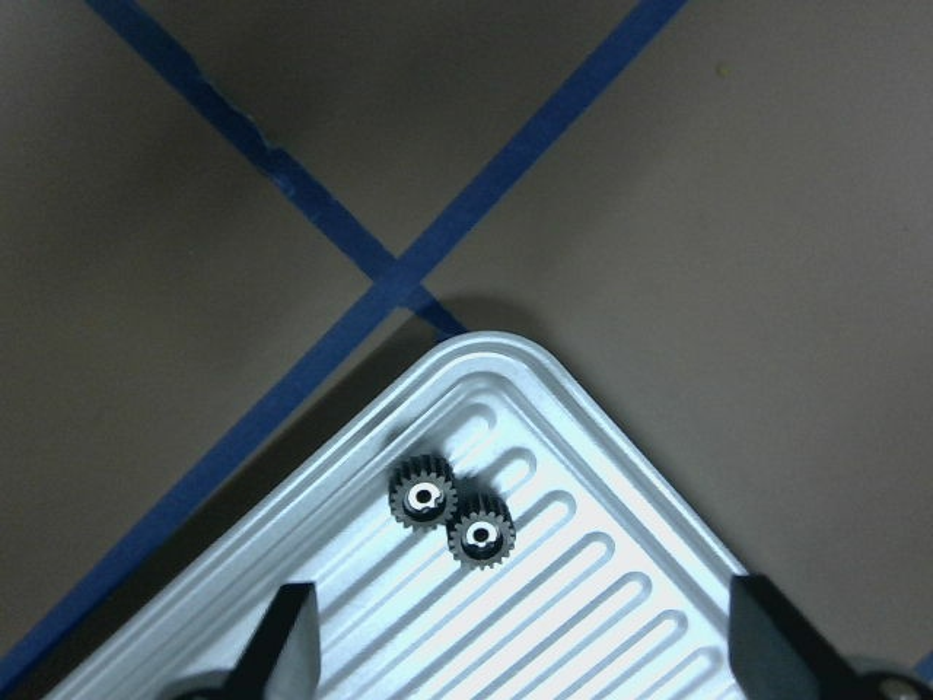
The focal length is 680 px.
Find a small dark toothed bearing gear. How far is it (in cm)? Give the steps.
Pixel: (423, 489)
Edge pixels: (423, 455), (423, 527)
Span in pixels = 527 − 455 = 72 px
True span ≈ 2.2 cm
Depth = focal length × true span ÷ span in pixels = 680 × 2.2 ÷ 72 = 20.8 cm
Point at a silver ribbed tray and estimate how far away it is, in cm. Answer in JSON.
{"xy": [607, 601], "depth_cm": 22.8}
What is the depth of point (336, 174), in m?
0.199
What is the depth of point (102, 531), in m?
0.216
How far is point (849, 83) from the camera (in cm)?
20.2
